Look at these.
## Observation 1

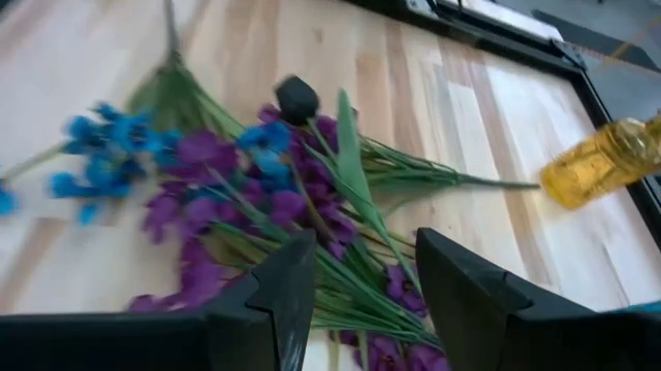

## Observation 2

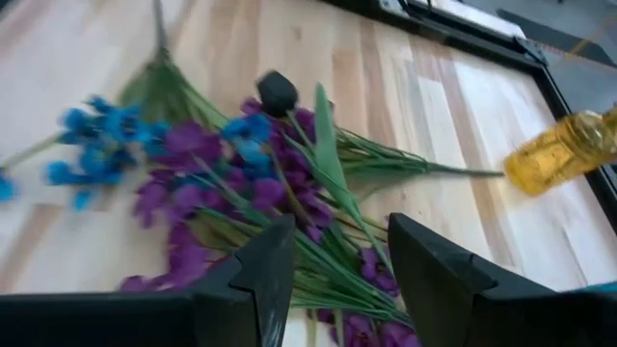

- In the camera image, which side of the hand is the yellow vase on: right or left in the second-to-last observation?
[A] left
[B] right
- [B]
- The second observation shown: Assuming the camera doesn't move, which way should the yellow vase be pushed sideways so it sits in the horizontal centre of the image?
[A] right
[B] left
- [B]
